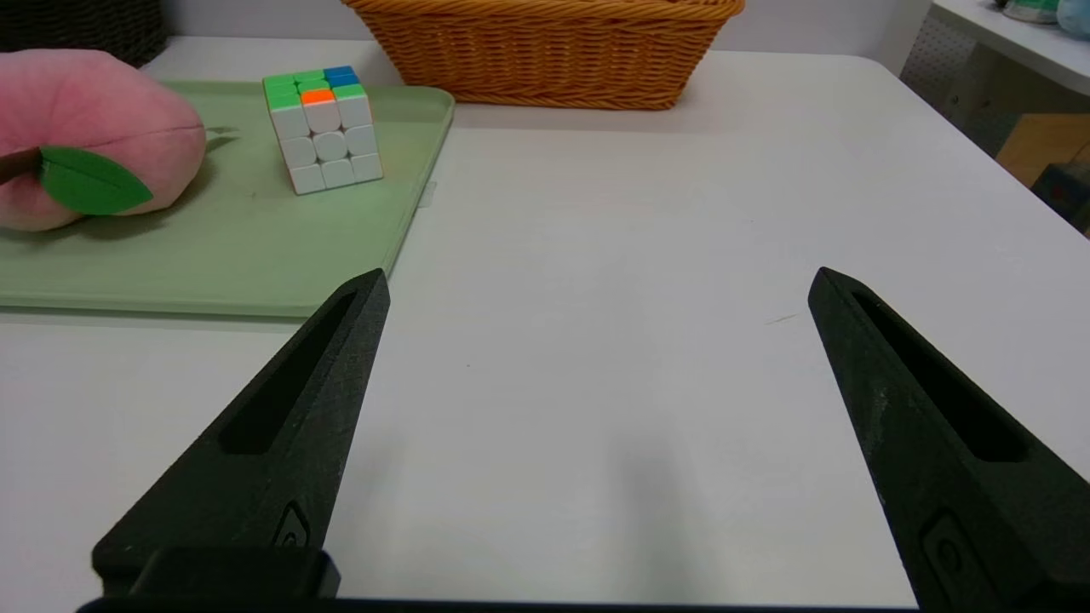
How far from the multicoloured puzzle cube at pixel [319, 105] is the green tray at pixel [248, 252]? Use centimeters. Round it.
roughly 9 cm
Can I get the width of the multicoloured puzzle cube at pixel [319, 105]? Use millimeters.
Around 53 mm across.
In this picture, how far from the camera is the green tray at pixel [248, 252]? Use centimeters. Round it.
Roughly 30 cm.
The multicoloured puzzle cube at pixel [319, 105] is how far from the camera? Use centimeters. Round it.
31 cm from the camera.
